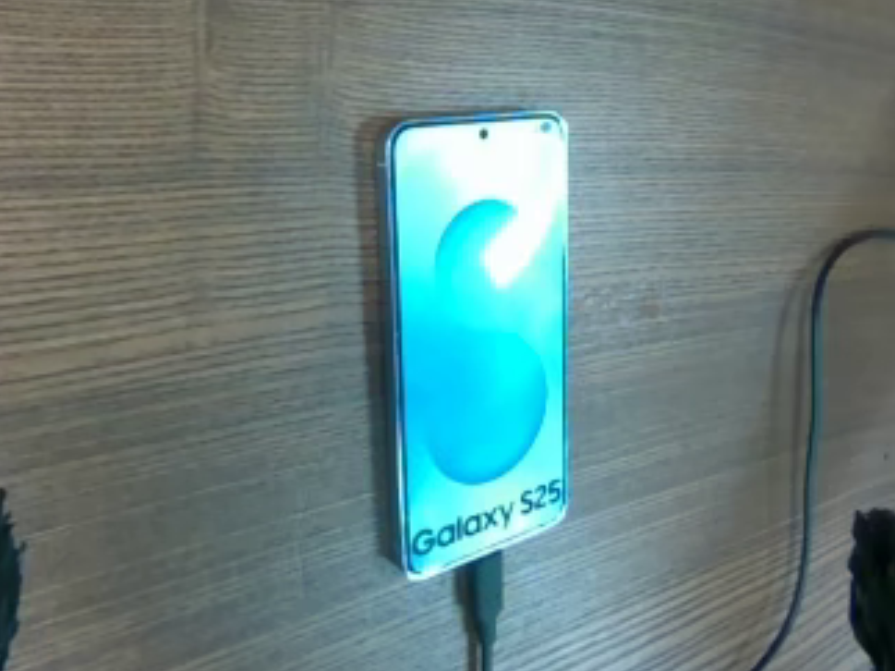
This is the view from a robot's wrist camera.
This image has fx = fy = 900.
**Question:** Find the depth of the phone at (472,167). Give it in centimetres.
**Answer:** Looks like 27.6 cm.

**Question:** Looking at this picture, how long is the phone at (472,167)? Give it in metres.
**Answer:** Somewhere around 0.144 m.

